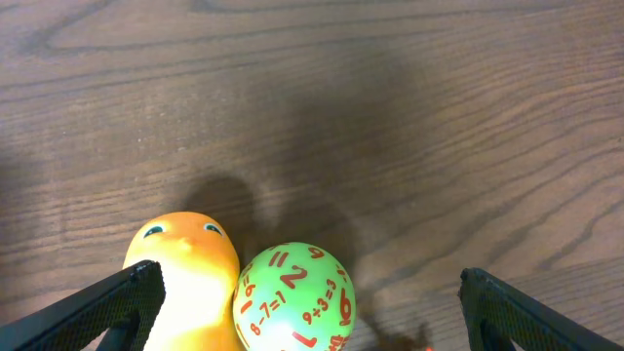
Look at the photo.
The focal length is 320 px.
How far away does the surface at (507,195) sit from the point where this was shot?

0.222 m.

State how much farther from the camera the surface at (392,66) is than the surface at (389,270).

0.037 m.

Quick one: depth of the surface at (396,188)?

0.224 m.

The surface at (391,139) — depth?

0.233 m.

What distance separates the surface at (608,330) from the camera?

0.200 m.

